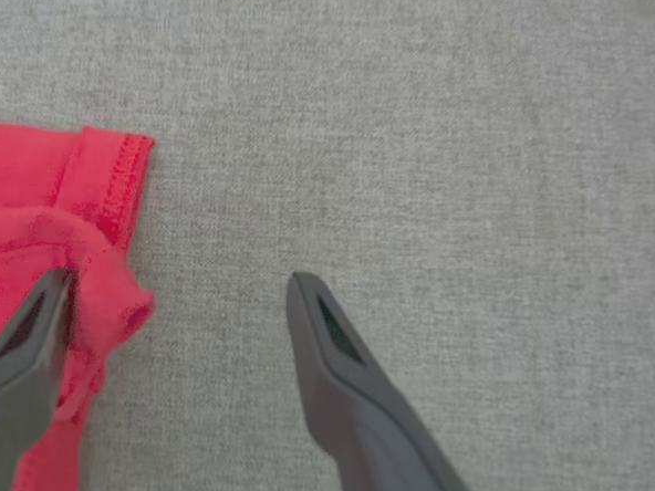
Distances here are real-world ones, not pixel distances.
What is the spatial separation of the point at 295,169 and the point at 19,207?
74mm

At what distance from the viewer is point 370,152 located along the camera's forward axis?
0.156 m

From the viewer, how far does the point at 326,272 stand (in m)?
0.147

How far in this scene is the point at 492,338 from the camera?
6.07 inches

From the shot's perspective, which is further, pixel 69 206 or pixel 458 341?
pixel 458 341

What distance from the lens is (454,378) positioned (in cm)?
15.0

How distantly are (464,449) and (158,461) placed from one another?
7.7cm

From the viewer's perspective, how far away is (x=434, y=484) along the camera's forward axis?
0.072 metres

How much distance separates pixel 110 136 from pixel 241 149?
3.6cm

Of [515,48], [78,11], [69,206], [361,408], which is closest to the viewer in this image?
[361,408]

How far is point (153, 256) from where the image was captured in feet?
0.452

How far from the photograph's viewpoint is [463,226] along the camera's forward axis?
6.22 inches

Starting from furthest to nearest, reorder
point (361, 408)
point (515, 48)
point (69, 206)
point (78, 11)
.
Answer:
point (515, 48)
point (78, 11)
point (69, 206)
point (361, 408)

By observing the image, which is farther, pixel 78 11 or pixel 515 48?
pixel 515 48

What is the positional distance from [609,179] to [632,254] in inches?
0.84

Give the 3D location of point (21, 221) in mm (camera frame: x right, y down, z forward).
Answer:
(-69, -6, 113)

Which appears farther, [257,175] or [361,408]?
[257,175]

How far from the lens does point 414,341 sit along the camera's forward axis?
5.88 inches

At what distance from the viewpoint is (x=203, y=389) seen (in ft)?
0.445

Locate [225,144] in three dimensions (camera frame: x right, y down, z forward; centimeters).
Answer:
(-2.8, -2.8, 14.7)

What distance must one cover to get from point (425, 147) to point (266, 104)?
0.045 metres

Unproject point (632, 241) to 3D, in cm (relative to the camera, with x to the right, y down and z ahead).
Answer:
(7.9, -0.1, 16.7)

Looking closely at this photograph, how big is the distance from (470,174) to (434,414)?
0.212 feet
